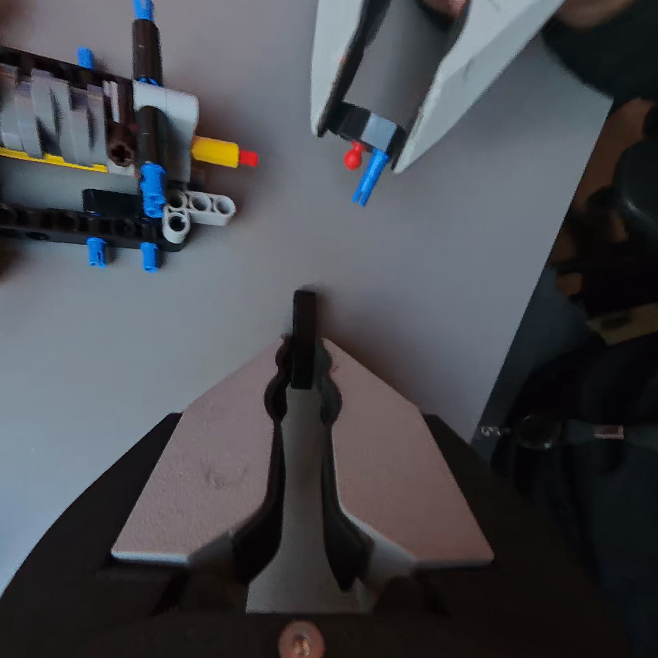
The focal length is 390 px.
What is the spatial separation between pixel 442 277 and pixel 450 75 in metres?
0.093

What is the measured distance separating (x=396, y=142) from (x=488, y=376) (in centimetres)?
12.5

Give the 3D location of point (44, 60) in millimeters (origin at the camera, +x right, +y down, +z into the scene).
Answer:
(-89, -82, 126)

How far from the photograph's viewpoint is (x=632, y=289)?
1.536ft

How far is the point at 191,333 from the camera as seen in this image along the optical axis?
5.48 inches

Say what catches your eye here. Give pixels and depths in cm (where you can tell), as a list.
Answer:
- grey table (95,415): 11.9 cm
- short black beam (303,316): 15.2 cm
- partly built chassis (45,157)

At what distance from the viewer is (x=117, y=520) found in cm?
6.3

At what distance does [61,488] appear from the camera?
4.36 inches

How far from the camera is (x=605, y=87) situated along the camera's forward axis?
0.916ft

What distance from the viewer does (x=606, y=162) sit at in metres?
1.430

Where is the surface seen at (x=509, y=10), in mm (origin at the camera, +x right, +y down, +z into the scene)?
(47, -83, 118)

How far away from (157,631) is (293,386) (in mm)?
107

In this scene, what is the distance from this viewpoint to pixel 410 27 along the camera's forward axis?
0.216 meters

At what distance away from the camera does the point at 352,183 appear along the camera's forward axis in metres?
0.184
